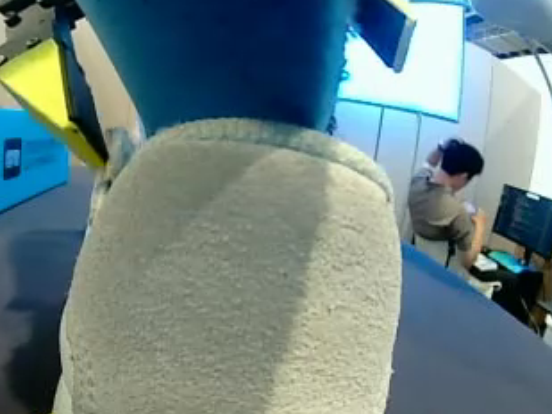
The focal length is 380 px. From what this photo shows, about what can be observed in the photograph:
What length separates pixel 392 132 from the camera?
2.217 m

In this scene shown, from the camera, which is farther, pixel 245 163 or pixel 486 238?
pixel 486 238

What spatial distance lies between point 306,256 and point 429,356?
24.3cm

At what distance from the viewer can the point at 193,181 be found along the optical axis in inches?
2.54

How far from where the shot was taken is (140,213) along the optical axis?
6.3 cm

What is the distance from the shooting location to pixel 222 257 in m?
0.060

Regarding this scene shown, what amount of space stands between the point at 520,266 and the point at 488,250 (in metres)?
0.297

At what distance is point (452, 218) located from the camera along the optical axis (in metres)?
1.746

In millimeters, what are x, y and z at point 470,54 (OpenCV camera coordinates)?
(1406, -1111, 2263)

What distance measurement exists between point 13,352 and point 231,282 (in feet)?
0.572

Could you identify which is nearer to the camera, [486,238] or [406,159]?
[406,159]

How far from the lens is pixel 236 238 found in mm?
62

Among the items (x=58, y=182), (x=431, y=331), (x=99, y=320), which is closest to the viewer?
(x=99, y=320)

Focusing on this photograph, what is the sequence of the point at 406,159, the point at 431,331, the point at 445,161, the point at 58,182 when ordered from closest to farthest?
the point at 431,331 → the point at 58,182 → the point at 445,161 → the point at 406,159

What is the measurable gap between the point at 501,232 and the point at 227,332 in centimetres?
286.2

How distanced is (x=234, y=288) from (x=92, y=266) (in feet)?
0.088

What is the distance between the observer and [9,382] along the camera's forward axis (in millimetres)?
132

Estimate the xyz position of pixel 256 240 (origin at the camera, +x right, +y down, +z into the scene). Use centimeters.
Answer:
(-0.3, 0.5, 6.2)

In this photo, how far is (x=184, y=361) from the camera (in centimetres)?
5.5

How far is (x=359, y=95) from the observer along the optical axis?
71.85 inches

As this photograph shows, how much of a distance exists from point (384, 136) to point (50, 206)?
2.073 m

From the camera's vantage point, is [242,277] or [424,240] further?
[424,240]

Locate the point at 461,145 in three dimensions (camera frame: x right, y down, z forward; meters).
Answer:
(0.962, -0.346, 1.768)
